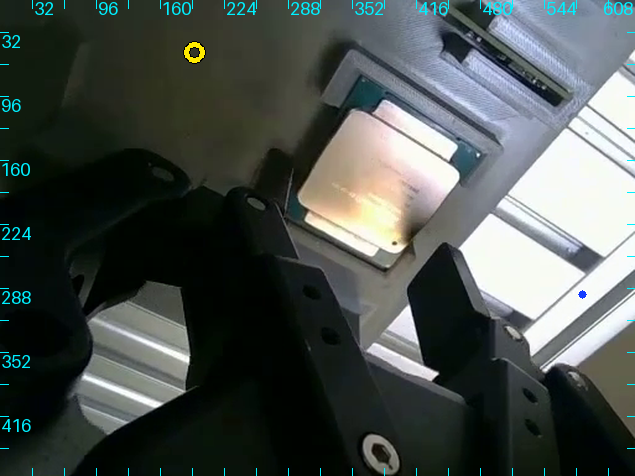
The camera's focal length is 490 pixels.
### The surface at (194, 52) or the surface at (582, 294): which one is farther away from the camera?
The surface at (582, 294)

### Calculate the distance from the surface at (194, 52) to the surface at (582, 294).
177 mm

